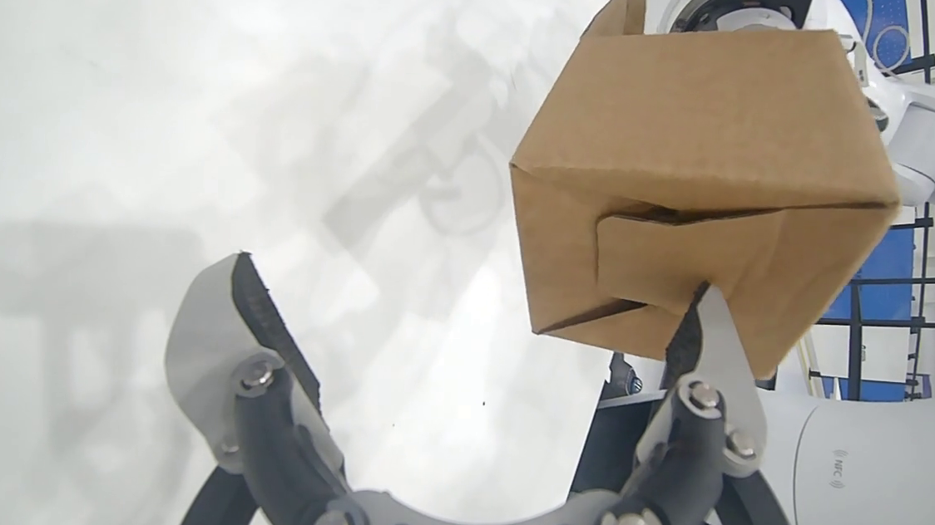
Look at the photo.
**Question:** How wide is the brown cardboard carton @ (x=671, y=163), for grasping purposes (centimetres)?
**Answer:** 8.3 centimetres

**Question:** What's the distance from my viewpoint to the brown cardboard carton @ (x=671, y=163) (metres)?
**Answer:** 0.088 metres

